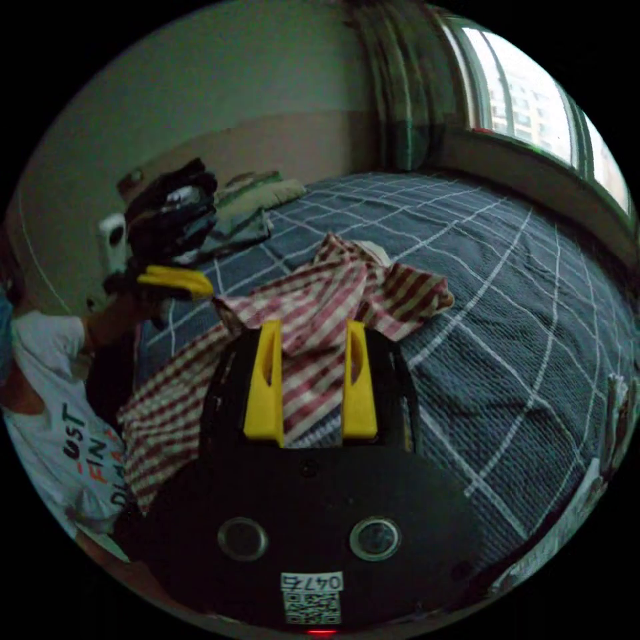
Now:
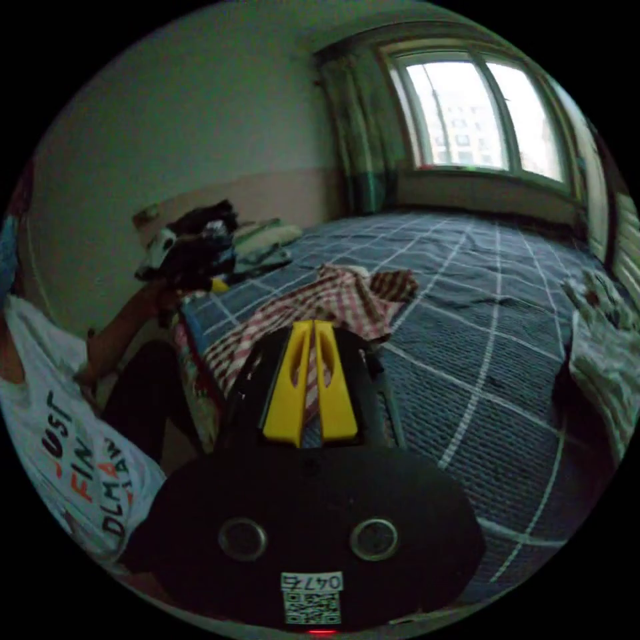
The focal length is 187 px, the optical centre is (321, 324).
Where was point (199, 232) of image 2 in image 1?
[160, 206]
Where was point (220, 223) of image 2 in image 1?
[186, 190]
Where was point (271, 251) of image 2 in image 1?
[251, 219]
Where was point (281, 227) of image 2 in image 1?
[279, 182]
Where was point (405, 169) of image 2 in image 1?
[455, 126]
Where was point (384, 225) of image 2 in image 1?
[414, 191]
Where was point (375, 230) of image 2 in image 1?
[400, 197]
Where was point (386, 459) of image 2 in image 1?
on the gripper
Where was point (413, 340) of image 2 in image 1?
hidden
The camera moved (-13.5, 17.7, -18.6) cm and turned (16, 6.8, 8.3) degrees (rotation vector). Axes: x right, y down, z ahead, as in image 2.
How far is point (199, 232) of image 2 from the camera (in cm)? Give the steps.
Same point in image 1: (160, 206)
Lens distortion: too large to triangulate
Estimated depth ≈ 60.7 cm
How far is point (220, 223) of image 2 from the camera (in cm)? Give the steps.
Same point in image 1: (186, 190)
Lens distortion: too large to triangulate
Estimated depth ≈ 66.5 cm
